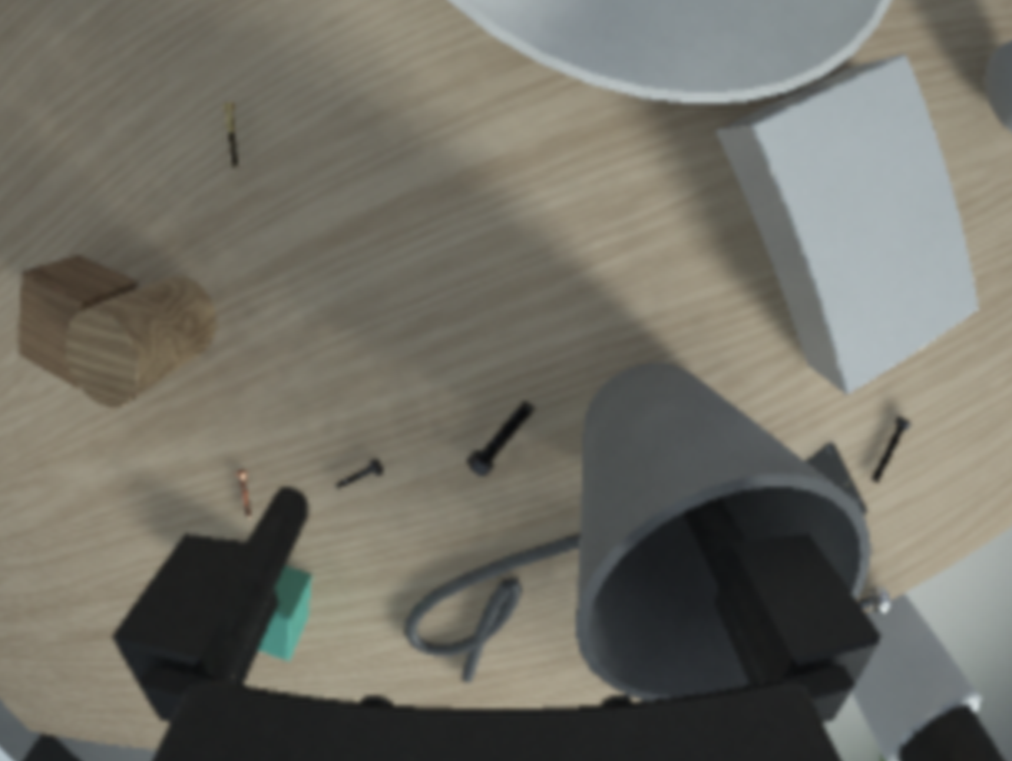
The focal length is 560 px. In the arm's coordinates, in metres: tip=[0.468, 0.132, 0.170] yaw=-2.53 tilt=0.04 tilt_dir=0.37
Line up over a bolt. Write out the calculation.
Bolt: at (497, 441)
Going straight down, the gripper lands at: (504, 391)
Error right in the image ≈ -0.003 m
Error up in the image ≈ -0.018 m
Image right, in the arm's axes = (cos(yaw), sin(yaw)) = (cos(-2.53), sin(-2.53)) = (-0.819, -0.574)
Image up, in the arm's axes = (-sin(yaw), cos(yaw)) = (0.574, -0.819)
Move = error right × image right + error up × image up = -0.003 × (-0.819, -0.574) + (-0.018) × (0.574, -0.819) = (-0.008, 0.016) m
Target = tip + move = (0.468, 0.132) + (-0.008, 0.016) = (0.460, 0.148) m
Distance to move = √((-0.008)² + 0.016²) = 0.018 m
Lined up before the move (within 0.02 m)? 0.018 < 0.02, so yes
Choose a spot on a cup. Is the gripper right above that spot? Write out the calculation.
Cup: at (666, 570)
Going straight down, the gripper lands at: (504, 391)
Error right in the image ≈ 0.056 m
Error up in the image ≈ -0.044 m
Image right, in the arm's axes = (cos(yaw), sin(yaw)) = (cos(-2.53), sin(-2.53)) = (-0.819, -0.574)
Image up, in the arm's axes = (-sin(yaw), cos(yaw)) = (0.574, -0.819)
Move = error right × image right + error up × image up = 0.056 × (-0.819, -0.574) + (-0.044) × (0.574, -0.819) = (-0.071, 0.004) m
Target = tip + move = (0.468, 0.132) + (-0.071, 0.004) = (0.397, 0.136) m
Distance to move = √((-0.071)² + 0.004²) = 0.071 m
Lined up (within 0.02 m)? 0.071 ≥ 0.02, so no
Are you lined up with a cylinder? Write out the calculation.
Cylinder: at (140, 339)
Going straight down, the gripper lands at: (504, 391)
Error right in the image ≈ -0.115 m
Error up in the image ≈ 0.034 m
Image right, in the arm's axes = (cos(yaw), sin(yaw)) = (cos(-2.53), sin(-2.53)) = (-0.819, -0.574)
Image up, in the arm's axes = (-sin(yaw), cos(yaw)) = (0.574, -0.819)
Move = error right × image right + error up × image up = -0.115 × (-0.819, -0.574) + 0.034 × (0.574, -0.819) = (0.114, 0.038) m
Target = tip + move = (0.468, 0.132) + (0.114, 0.038) = (0.582, 0.170) m
Distance to move = √(0.114² + 0.038²) = 0.120 m
Lined up (within 0.02 m)? 0.120 ≥ 0.02, so no
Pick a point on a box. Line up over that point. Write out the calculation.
Box: at (858, 220)
Going straight down, the gripper lands at: (504, 391)
Error right in the image ≈ 0.115 m
Error up in the image ≈ 0.071 m
Image right, in the arm's axes = (cos(yaw), sin(yaw)) = (cos(-2.53), sin(-2.53)) = (-0.819, -0.574)
Image up, in the arm's axes = (-sin(yaw), cos(yaw)) = (0.574, -0.819)
Move = error right × image right + error up × image up = 0.115 × (-0.819, -0.574) + 0.071 × (0.574, -0.819) = (-0.053, -0.124) m
Target = tip + move = (0.468, 0.132) + (-0.053, -0.124) = (0.415, 0.008) m
Distance to move = √((-0.053)² + (-0.124)²) = 0.135 m
Lined up before the move (within 0.02 m)? 0.135 ≥ 0.02, so no
